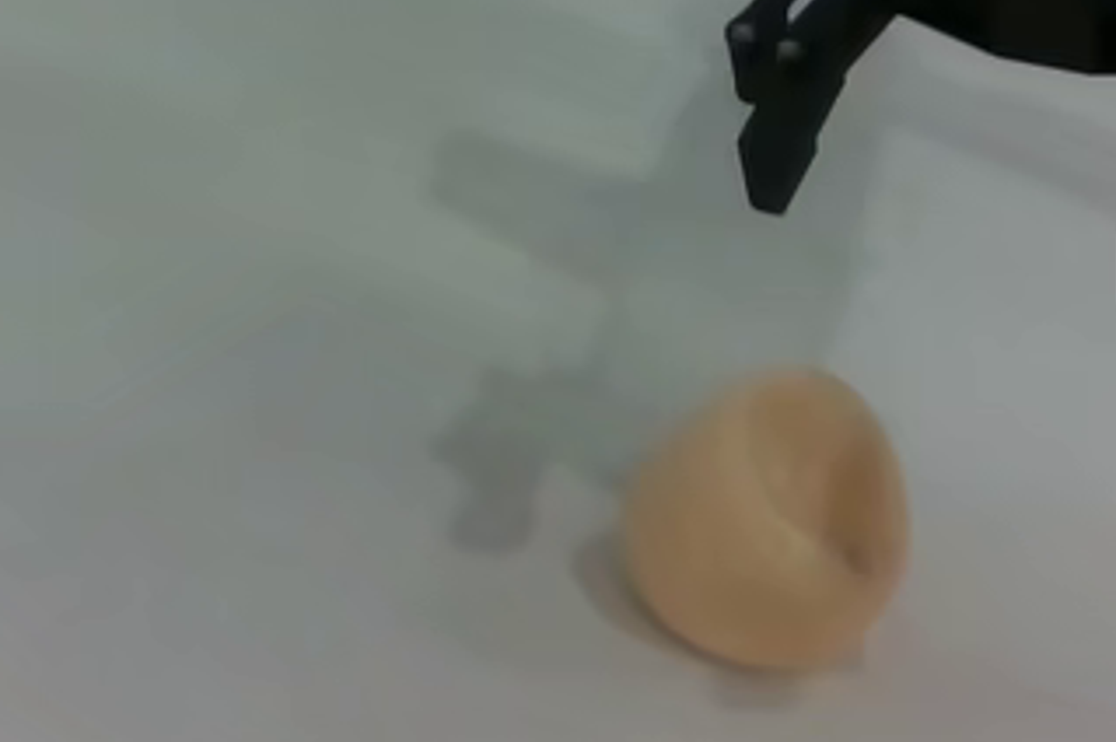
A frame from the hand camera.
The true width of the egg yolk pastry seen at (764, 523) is 6 centimetres.
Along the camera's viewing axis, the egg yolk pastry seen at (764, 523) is 43 centimetres out.
